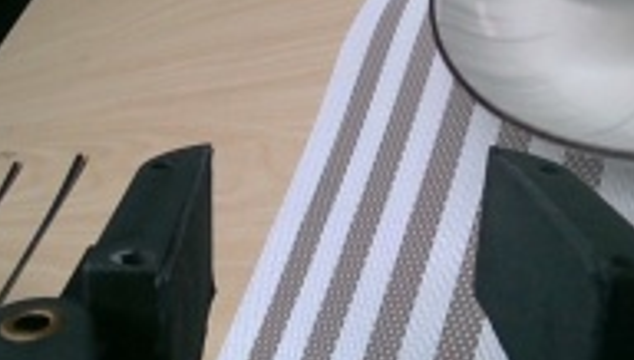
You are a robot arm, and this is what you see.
[request] how far away is the spot at (553, 338) from the camera in this shot
Measure in m.
[reply] Maybe 0.081 meters.
[request] Work out whether the spot at (282, 64) or the spot at (632, 37) is the more distant one.
[reply] The spot at (282, 64) is more distant.
[request] Are the camera and the spot at (539, 335) separated by more than 0.1 meters?
[reply] no
[request] What's the length of the vector from the spot at (467, 77) to the spot at (553, 338)? Measure in m.
[reply] ~0.123 meters
